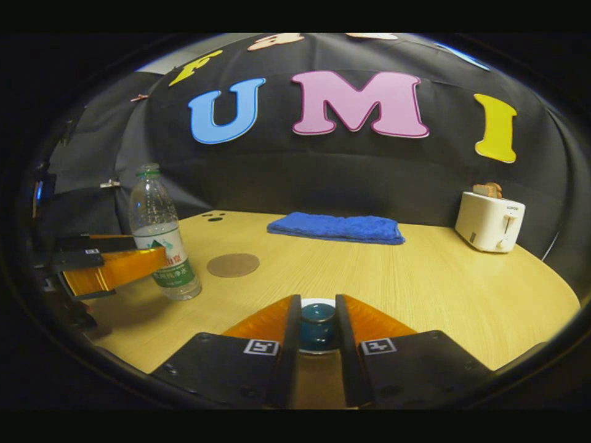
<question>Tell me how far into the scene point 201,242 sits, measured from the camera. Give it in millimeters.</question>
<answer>Roughly 426 millimeters.</answer>
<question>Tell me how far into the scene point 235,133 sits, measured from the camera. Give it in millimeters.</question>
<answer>Roughly 546 millimeters.</answer>
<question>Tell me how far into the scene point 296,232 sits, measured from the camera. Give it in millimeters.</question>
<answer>Roughly 468 millimeters.</answer>
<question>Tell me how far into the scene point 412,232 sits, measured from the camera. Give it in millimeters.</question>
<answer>Roughly 444 millimeters.</answer>
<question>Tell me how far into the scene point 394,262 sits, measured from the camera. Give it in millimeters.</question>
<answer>Roughly 301 millimeters.</answer>
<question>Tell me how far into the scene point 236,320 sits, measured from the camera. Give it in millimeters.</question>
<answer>Roughly 180 millimeters.</answer>
